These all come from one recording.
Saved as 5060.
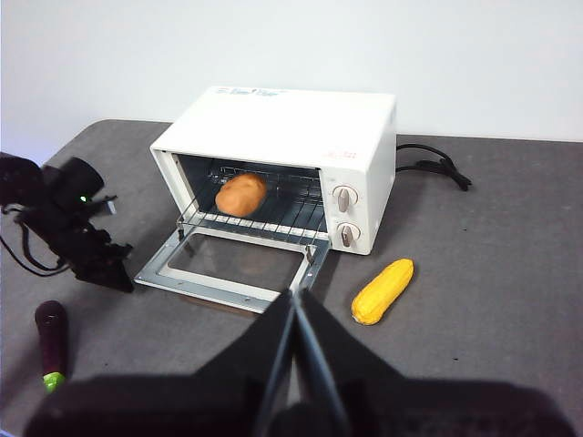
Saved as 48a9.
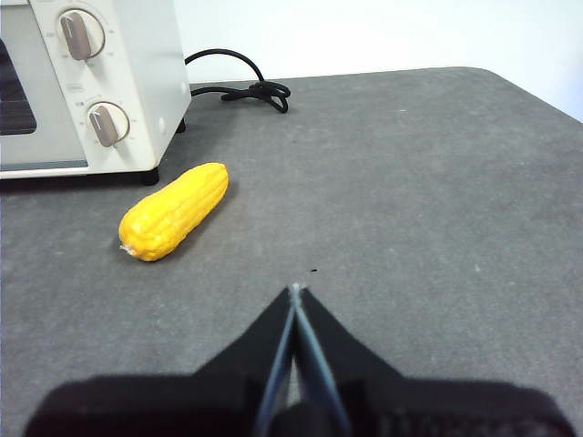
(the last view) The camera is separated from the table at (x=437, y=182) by four hundred seventeen millimetres.
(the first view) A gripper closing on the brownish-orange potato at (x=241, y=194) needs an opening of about eighty-five millimetres.
